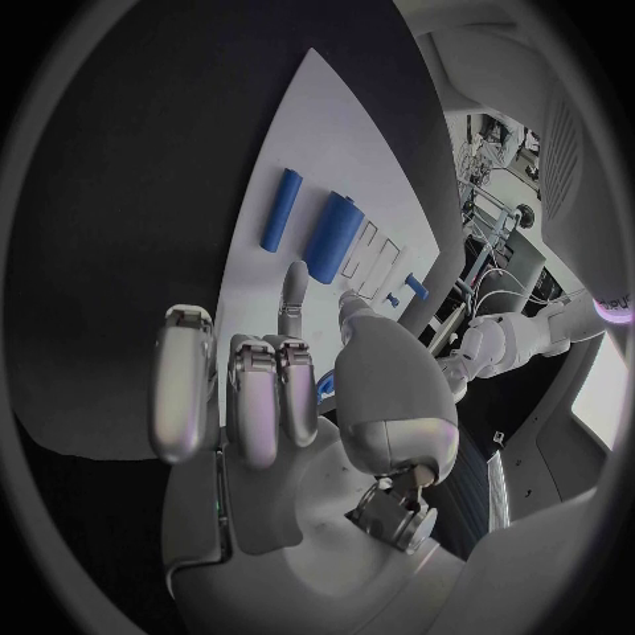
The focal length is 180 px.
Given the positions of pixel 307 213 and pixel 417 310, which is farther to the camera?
pixel 417 310

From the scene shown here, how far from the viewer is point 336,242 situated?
0.137 m

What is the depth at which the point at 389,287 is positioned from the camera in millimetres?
272

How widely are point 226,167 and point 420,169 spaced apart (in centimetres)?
22.7

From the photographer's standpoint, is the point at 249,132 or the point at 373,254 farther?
the point at 373,254

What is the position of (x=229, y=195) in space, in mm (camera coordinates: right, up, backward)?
(-59, 69, -106)

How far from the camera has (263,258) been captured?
145 millimetres

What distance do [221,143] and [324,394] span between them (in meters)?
0.409

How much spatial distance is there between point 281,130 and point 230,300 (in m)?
0.117

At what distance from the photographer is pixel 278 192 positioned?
11.0 centimetres

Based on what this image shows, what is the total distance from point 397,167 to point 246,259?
7.05 inches

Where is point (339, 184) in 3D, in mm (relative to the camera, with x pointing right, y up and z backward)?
(23, 95, -141)

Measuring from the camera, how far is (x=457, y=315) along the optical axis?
3.947 feet

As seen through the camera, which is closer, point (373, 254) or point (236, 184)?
point (236, 184)

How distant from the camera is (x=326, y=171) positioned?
12.9cm

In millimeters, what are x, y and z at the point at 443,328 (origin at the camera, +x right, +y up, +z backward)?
(1071, -79, -1230)

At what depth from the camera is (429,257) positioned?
0.311 metres

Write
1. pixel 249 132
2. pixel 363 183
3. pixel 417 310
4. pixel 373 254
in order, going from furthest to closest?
1. pixel 417 310
2. pixel 373 254
3. pixel 363 183
4. pixel 249 132

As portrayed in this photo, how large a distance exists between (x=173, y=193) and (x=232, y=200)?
42mm

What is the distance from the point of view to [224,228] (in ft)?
0.381

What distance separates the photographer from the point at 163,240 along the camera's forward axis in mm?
94

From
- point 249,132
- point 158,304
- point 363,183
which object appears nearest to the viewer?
point 249,132

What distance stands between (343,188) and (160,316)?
0.187m
